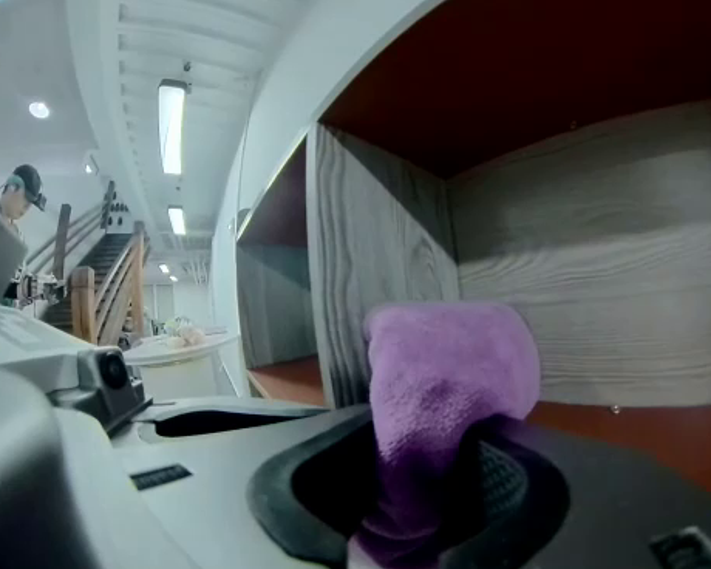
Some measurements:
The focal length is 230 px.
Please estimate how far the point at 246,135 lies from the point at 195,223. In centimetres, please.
346.2 centimetres.

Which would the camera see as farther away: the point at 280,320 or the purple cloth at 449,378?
The point at 280,320.

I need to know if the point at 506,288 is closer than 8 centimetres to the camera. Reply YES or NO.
NO.

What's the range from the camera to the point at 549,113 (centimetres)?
9.6 centimetres.

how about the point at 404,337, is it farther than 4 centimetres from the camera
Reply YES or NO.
YES.

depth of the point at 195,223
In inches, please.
158.7 inches.

